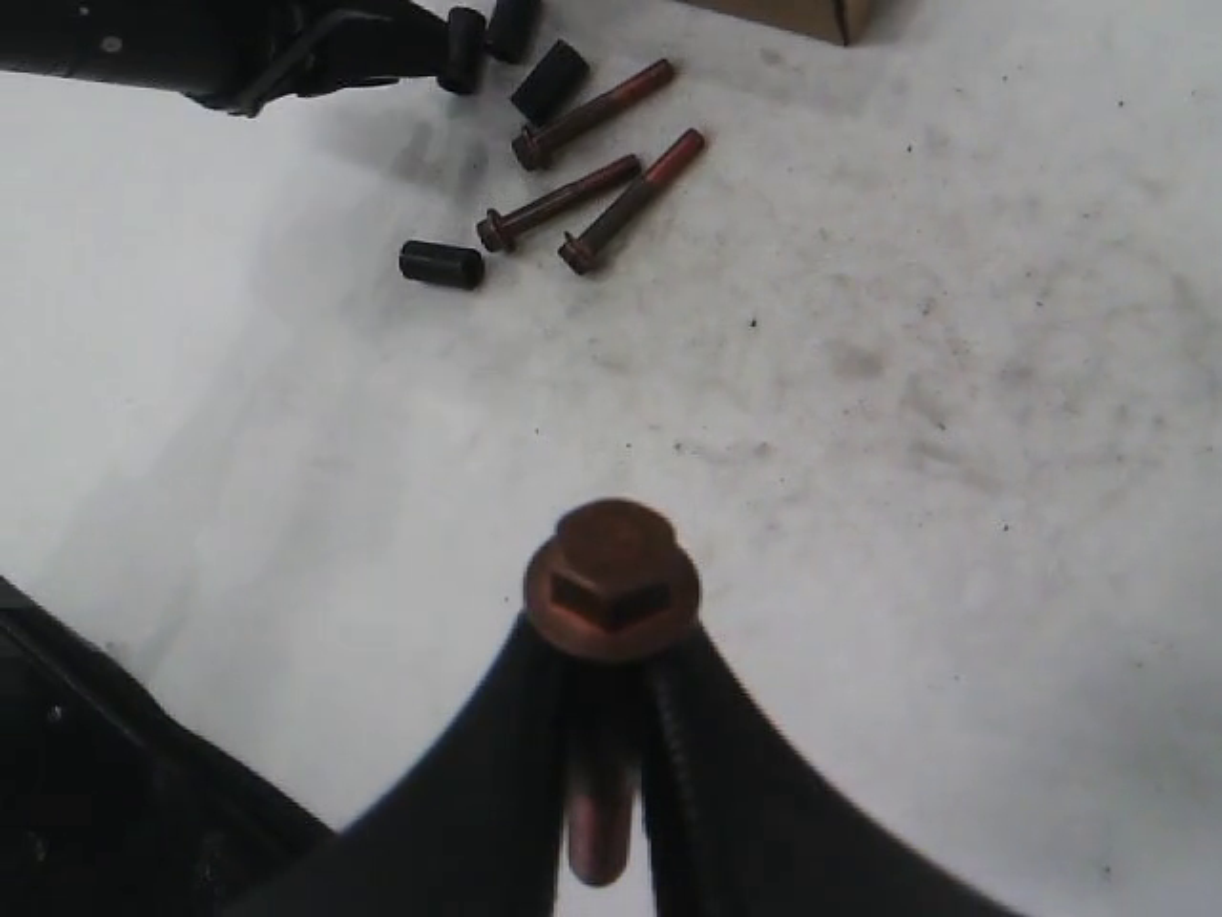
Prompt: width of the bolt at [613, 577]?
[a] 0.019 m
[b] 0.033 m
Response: a

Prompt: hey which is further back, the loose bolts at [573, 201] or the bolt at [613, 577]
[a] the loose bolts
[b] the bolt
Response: a

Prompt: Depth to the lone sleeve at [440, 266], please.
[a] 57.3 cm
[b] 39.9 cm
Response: b

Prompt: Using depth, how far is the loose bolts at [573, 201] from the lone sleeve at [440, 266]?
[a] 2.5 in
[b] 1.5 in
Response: a

